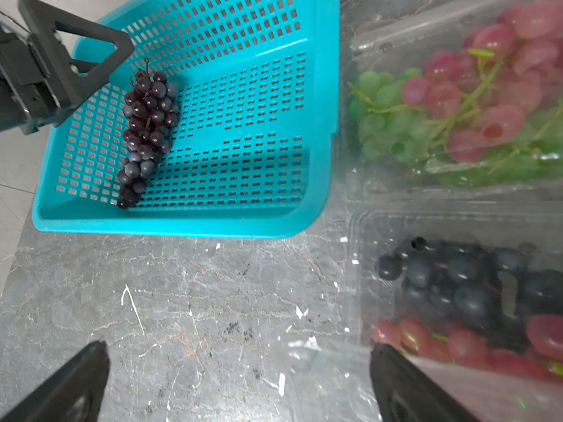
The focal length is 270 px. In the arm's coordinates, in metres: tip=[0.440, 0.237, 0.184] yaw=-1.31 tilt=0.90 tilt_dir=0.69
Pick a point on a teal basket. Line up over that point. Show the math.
Teal basket: pixel (234, 26)
Going straight down, the gripper lands at: (336, 323)
Gap right in the image ≈ -0.072 m
Gap up in the image ≈ 0.299 m
Image right, in the arm's axes = (cos(yaw), sin(yaw)) = (cos(-1.31), sin(-1.31)) = (0.258, -0.966)
Image up, in the arm's axes = (-sin(yaw), cos(yaw)) = (0.966, 0.258)
Move = gap right × image right + gap up × image up = -0.072 × (0.258, -0.966) + 0.299 × (0.966, 0.258) = (0.270, 0.147) m
Target = tip + move = (0.440, 0.237) + (0.270, 0.147) = (0.710, 0.384) m
Distance to move = √(0.270² + 0.147²) = 0.307 m
Lined up already (within 0.02 m)? 0.307 ≥ 0.02, so no
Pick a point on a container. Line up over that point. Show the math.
Container: pixel (423, 151)
Going straight down, the gripper lands at: (336, 323)
Gap right in the image ≈ 0.078 m
Gap up in the image ≈ 0.105 m
Image right, in the arm's axes = (cos(yaw), sin(yaw)) = (cos(-1.31), sin(-1.31)) = (0.258, -0.966)
Image up, in the arm's axes = (-sin(yaw), cos(yaw)) = (0.966, 0.258)
Move = gap right × image right + gap up × image up = 0.078 × (0.258, -0.966) + 0.105 × (0.966, 0.258) = (0.122, -0.048) m
Target = tip + move = (0.440, 0.237) + (0.122, -0.048) = (0.562, 0.189) m
Distance to move = √(0.122² + (-0.048)²) = 0.131 m
Lined up already (within 0.02 m)? 0.131 ≥ 0.02, so no
